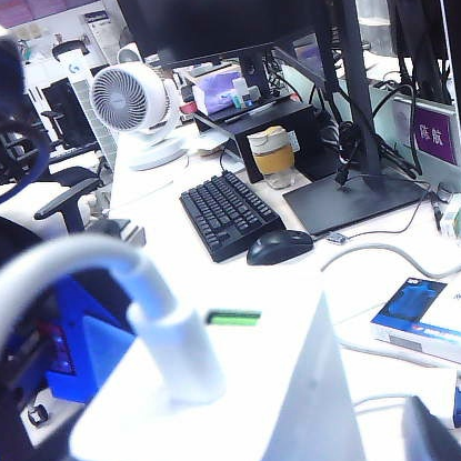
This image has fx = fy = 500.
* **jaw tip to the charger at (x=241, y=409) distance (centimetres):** 1.9
